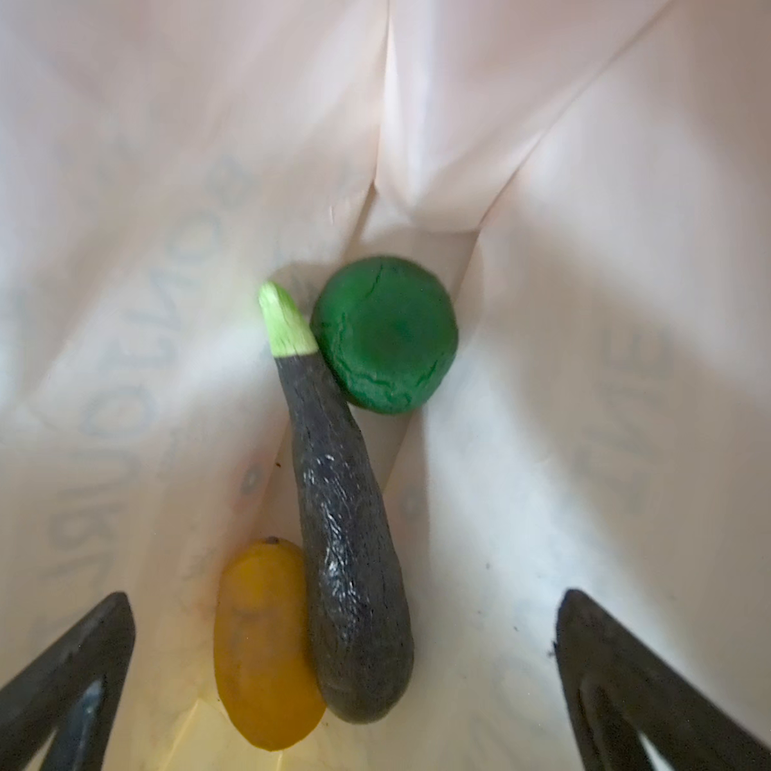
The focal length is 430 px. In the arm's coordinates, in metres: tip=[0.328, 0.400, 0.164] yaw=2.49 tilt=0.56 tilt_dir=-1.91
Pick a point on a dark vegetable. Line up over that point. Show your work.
Dark vegetable: pixel (342, 534)
Spot straight below the gripper: (371, 518)
Error right in the picture ≈ -0.012 m
Error up in the picture ≈ -0.005 m
Picture right, in the arm's axes = (cos(yaw), sin(yaw)) = (cos(2.49), sin(2.49)) = (-0.795, 0.606)
Picture up, in the arm's axes = (-sin(yaw), cos(yaw)) = (-0.606, -0.795)
Move = error right * picture right + error up * picture up = -0.012 * (-0.795, 0.606) + (-0.005) * (-0.606, -0.795) = (0.013, -0.003) m
New position = tip + move = (0.328, 0.400) + (0.013, -0.003) = (0.341, 0.397) m
Length of the move = sqrt(0.013^2 + (-0.003)^2) = 0.013 m
Lined up already (within 0.02 m)? 0.013 < 0.02, so yes
